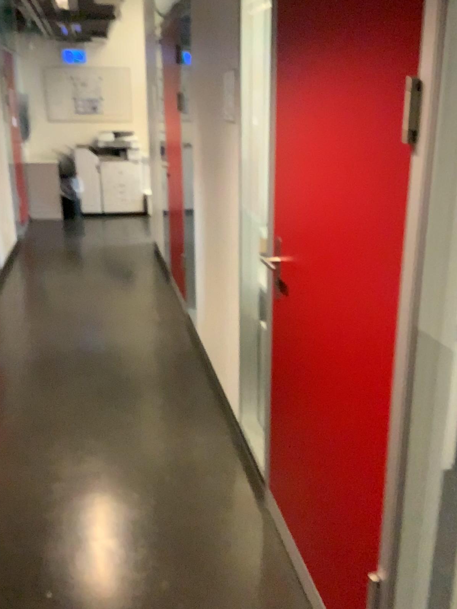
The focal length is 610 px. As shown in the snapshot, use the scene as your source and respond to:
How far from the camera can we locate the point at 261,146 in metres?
2.54

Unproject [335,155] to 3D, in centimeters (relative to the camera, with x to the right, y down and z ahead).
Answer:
(28, -39, 159)

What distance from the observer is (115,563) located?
2.26 meters

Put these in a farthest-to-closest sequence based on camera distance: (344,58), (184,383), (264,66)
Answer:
(184,383) > (264,66) > (344,58)

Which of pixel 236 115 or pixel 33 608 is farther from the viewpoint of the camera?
pixel 236 115

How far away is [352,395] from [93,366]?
102 inches

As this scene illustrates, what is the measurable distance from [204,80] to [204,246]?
92 cm

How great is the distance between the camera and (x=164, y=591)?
6.96 ft

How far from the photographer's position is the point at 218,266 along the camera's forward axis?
10.7 ft

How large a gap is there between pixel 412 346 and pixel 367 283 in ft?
0.78

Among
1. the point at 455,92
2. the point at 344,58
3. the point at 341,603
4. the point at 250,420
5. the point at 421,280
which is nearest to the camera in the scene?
the point at 455,92

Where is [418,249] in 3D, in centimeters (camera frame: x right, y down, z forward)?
(37, -11, 120)

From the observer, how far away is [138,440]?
10.0 feet

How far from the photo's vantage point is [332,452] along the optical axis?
1.77m

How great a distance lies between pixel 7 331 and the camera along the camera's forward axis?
4.50 meters

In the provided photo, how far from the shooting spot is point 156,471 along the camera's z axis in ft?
9.16

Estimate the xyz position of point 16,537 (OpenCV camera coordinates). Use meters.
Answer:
(-0.81, 0.89, 2.41)

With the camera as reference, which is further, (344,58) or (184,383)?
(184,383)

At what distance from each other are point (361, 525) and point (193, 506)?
3.58 feet

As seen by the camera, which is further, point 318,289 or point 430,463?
point 318,289

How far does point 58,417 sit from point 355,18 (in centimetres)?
256

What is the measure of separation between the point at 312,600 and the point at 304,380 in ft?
2.40

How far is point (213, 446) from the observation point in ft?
9.83
